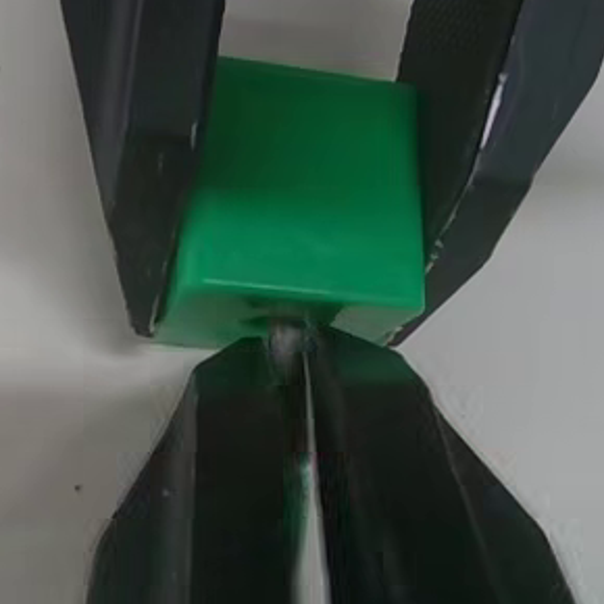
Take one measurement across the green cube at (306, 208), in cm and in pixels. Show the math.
Physical size: about 2.6 cm
Edges: (291, 312), (327, 73)
Size in the image = sqrt((327 - 291)^2 + (312 - 73)^2) = 242 px
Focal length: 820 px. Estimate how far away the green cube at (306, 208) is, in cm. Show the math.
Distance = focal length * physical size / size in the image = 820 * 2.6 / 242 = 8.8 cm
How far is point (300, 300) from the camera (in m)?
0.084
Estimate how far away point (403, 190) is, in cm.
8.6
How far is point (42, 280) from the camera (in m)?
0.107
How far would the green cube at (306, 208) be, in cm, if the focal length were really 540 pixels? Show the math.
Distance = focal length * physical size / size in the image = 540 * 2.6 / 242 = 5.8 cm
